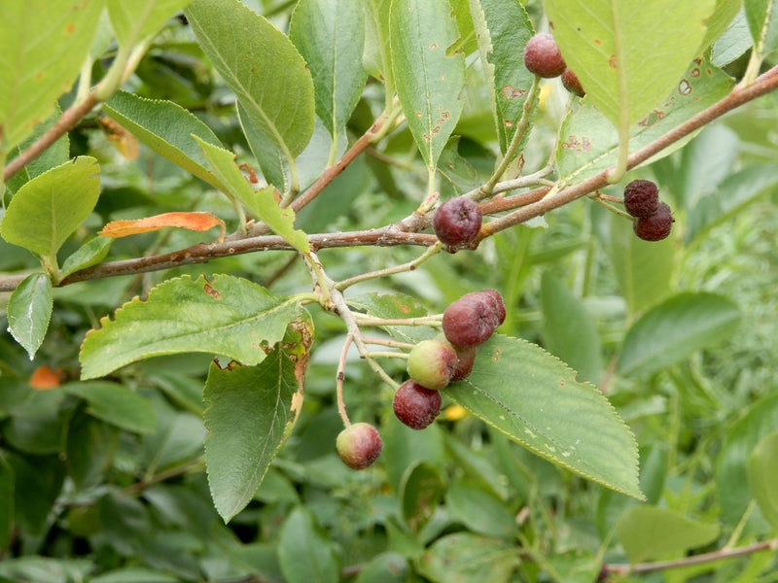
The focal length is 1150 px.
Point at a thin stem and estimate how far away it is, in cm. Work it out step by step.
Position in the image: (391, 269)
Edge pixels: (335, 289), (442, 248)
Apparent span = sqrt((442 - 335)^2 + (289 - 248)^2) = 115 px
True span ≈ 2.3 cm
Distance = focal length * true span / apparent span = 1150 * 2.3 / 115 = 23.0 cm
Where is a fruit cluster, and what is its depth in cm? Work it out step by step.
Position in the image: (431, 373)
Edge pixels: (349, 466), (499, 293)
Apparent span = sqrt((499 - 349)^2 + (466 - 293)^2) = 229 px
True span ≈ 4.4 cm
Distance = focal length * true span / apparent span = 1150 * 4.4 / 229 = 22.1 cm
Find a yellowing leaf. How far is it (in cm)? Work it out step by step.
Position in the image: (162, 222)
Edge pixels: (97, 233), (223, 221)
Apparent span = sqrt((223 - 97)^2 + (233 - 221)^2) = 127 px
True span ≈ 2.7 cm
Distance = focal length * true span / apparent span = 1150 * 2.7 / 127 = 24.4 cm
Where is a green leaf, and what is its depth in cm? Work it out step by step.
Position in the image: (191, 325)
Edge pixels: (82, 346), (296, 305)
Apparent span = sqrt((296 - 82)^2 + (346 - 305)^2) = 218 px
True span ≈ 4.0 cm
Distance = focal length * true span / apparent span = 1150 * 4.0 / 218 = 21.1 cm
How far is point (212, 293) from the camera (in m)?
0.221
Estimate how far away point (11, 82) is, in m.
0.181
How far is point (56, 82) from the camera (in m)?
0.184
